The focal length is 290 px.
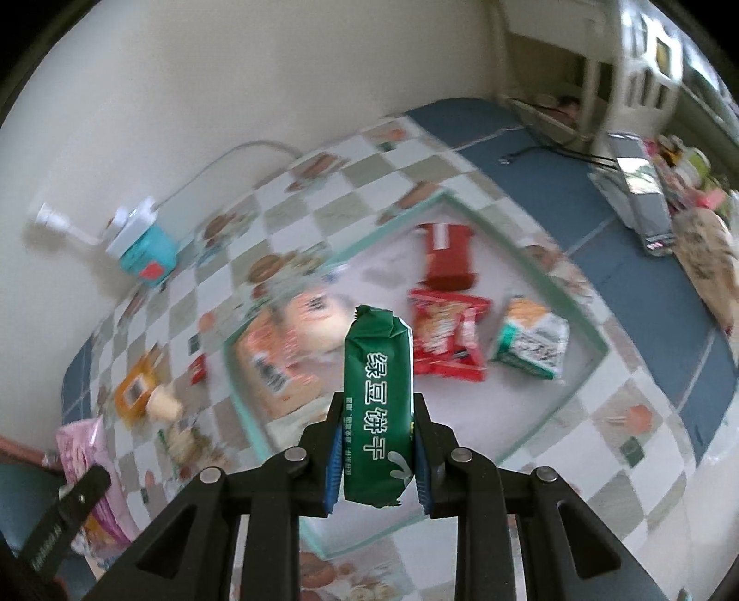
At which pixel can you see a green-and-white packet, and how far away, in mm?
(530,343), 198 mm

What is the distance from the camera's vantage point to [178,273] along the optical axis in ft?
1.27

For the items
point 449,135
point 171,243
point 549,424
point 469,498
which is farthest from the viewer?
point 171,243

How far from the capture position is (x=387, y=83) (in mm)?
364

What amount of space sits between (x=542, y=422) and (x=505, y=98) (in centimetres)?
59.2

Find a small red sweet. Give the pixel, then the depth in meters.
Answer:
(198, 370), 0.281 meters

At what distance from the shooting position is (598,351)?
19.0 cm

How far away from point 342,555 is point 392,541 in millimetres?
45

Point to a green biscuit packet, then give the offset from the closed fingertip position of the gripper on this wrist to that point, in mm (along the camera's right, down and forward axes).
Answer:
(376,392), offset (0, -13, -31)

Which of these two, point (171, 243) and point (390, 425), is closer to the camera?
point (390, 425)

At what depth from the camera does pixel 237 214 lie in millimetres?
398

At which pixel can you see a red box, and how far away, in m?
(449, 251), 0.248 m

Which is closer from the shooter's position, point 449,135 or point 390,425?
point 390,425

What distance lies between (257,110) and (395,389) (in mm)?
460

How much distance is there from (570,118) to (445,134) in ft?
0.89

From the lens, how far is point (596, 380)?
196 millimetres

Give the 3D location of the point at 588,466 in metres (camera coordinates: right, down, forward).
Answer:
(0.184, 0.120, 0.170)

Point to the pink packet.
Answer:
(87, 456)

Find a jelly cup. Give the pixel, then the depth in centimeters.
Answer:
(164, 402), 26.1 centimeters

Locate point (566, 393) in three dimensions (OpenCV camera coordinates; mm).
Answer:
(165, 58, 200)

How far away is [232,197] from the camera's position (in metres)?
0.42

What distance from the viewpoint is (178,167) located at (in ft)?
1.05

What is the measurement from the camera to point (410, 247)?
0.953 feet
